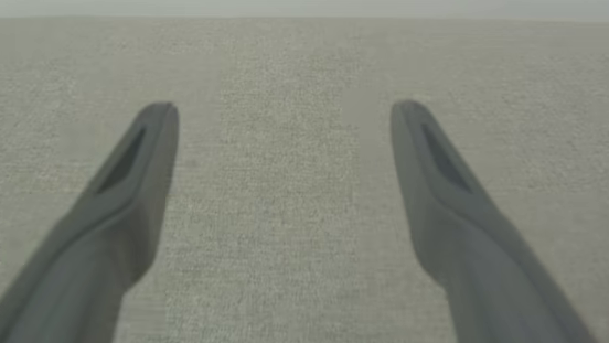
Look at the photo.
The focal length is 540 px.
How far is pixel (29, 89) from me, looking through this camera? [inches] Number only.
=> 13.8
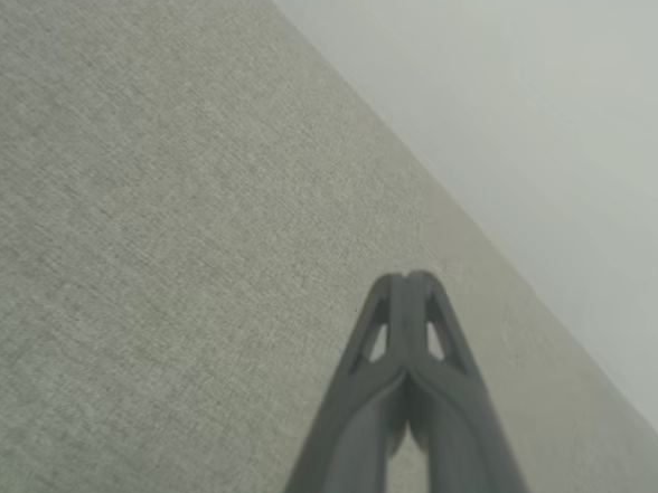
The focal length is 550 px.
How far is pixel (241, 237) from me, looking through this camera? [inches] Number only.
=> 9.8
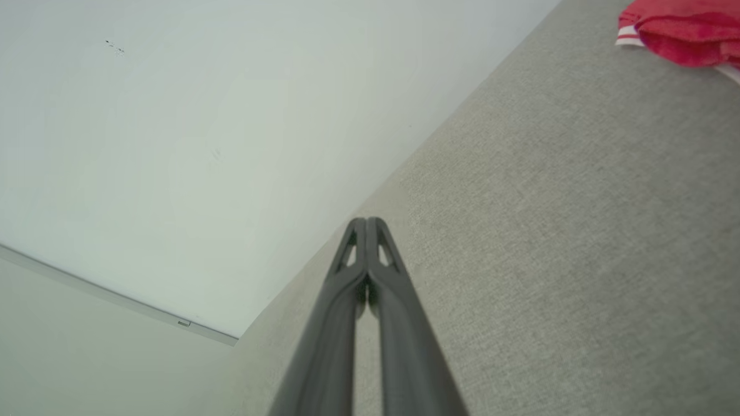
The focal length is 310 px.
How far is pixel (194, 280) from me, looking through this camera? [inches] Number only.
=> 35.7
